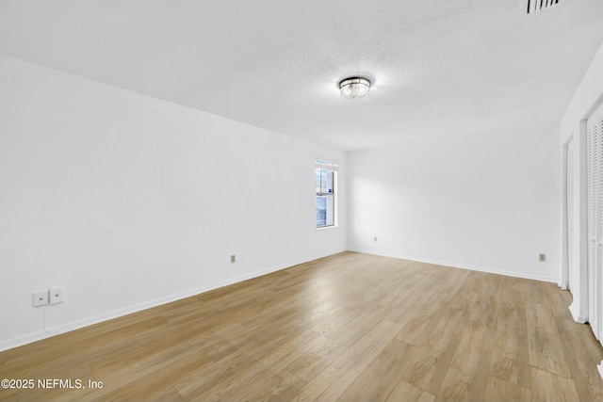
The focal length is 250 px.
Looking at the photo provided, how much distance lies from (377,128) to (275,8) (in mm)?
2847

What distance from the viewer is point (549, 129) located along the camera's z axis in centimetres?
369

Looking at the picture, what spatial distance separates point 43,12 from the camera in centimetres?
158

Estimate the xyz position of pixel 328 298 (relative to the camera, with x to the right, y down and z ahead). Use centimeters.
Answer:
(32, 118, 307)

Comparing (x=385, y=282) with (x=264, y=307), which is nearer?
(x=264, y=307)

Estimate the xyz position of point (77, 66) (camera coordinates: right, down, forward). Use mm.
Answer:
(-1936, -1165, 2203)

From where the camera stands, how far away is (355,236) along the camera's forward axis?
5.77m

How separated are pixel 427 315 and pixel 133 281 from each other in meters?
3.10

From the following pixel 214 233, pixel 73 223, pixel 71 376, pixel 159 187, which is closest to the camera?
pixel 71 376

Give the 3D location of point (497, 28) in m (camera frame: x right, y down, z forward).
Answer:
(1.29, -1.14, 1.68)

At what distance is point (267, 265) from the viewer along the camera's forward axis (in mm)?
4141

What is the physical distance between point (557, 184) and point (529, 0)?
11.1 ft

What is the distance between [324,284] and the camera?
3.58 metres

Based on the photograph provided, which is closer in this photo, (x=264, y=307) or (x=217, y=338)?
(x=217, y=338)

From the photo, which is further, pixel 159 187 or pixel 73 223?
pixel 159 187

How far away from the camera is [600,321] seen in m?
2.04

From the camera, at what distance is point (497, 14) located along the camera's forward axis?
5.10 ft

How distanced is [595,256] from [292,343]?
2.67m

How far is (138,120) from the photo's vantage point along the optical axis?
109 inches

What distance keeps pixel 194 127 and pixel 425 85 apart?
8.79ft

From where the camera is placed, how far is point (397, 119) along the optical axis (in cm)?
357

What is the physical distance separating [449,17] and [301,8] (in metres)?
0.92

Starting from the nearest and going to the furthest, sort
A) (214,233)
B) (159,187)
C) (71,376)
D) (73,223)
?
1. (71,376)
2. (73,223)
3. (159,187)
4. (214,233)
